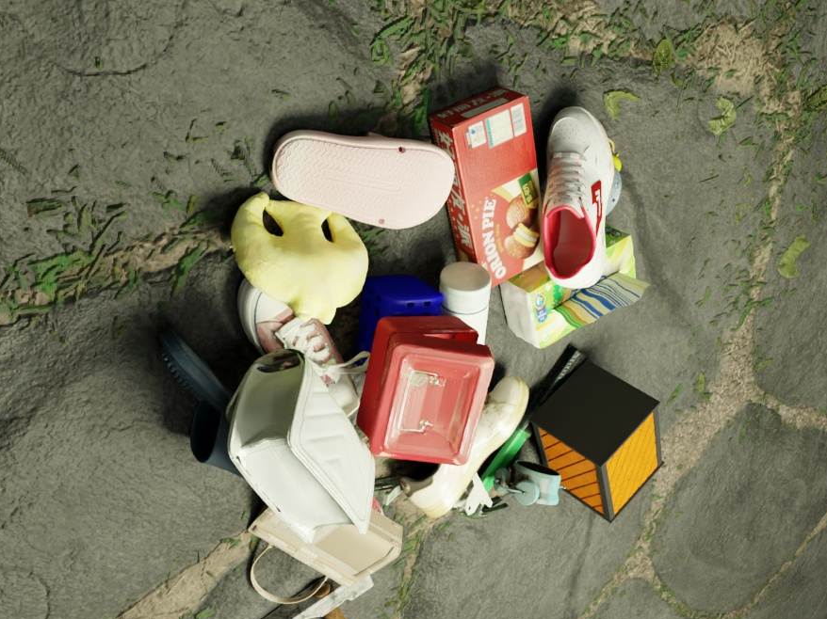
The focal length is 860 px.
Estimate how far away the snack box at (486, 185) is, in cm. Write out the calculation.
Edge pixels: (474, 95), (498, 285)
Real span across the view ≈ 24.4 cm
Apparent span = √((498 - 474)² + (285 - 95)²) = 192 px
Distance = focal length × real span / apparent span = 860 × 24.4 / 192 = 109.3 cm
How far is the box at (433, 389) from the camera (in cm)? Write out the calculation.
Edge pixels: (430, 315), (431, 463)
Real span across the view ≈ 17.9 cm
Apparent span = √((431 - 430)² + (463 - 315)²) = 148 px
Distance = focal length × real span / apparent span = 860 × 17.9 / 148 = 104.0 cm
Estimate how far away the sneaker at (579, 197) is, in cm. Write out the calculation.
Edge pixels: (586, 109), (572, 288)
Real span across the view ≈ 23.0 cm
Apparent span = √((586 - 572)² + (288 - 109)²) = 180 px
Distance = focal length × real span / apparent span = 860 × 23.0 / 180 = 109.9 cm
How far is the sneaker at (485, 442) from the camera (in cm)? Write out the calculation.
Edge pixels: (528, 388), (416, 507)
Real span across the view ≈ 23.7 cm
Apparent span = √((528 - 416)² + (507 - 388)²) = 163 px
Distance = focal length × real span / apparent span = 860 × 23.7 / 163 = 125.0 cm
